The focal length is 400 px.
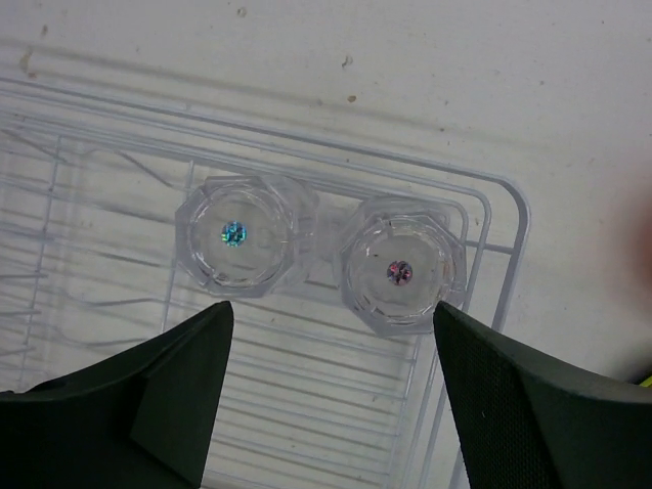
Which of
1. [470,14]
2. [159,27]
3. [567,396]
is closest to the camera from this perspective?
[567,396]

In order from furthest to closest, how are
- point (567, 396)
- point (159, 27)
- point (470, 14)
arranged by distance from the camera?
point (159, 27), point (470, 14), point (567, 396)

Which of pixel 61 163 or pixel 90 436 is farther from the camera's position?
pixel 61 163

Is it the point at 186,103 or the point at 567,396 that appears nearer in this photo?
the point at 567,396

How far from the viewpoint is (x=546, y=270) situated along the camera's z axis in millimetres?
295

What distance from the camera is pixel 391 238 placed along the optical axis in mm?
198

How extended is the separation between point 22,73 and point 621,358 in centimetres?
51.9

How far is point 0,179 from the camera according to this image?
0.335m

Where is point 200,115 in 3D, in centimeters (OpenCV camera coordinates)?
(-9.8, -10.0, 31.5)

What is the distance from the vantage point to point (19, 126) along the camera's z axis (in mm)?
329

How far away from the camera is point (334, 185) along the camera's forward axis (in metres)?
0.307

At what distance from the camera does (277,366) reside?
321mm

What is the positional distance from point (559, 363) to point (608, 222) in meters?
0.256

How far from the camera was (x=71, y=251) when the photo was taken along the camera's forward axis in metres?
0.333

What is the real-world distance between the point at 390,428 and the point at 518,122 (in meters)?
0.253

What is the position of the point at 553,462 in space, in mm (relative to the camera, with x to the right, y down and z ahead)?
(38, 37, 66)

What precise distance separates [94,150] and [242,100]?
127mm

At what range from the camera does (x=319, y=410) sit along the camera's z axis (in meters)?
0.319

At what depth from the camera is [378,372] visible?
1.026ft

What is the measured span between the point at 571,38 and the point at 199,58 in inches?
10.83

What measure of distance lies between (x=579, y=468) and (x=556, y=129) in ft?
0.945

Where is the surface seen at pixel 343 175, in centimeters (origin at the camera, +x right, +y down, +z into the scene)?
(1.3, -5.2, 30.6)

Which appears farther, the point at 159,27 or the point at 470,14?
the point at 159,27
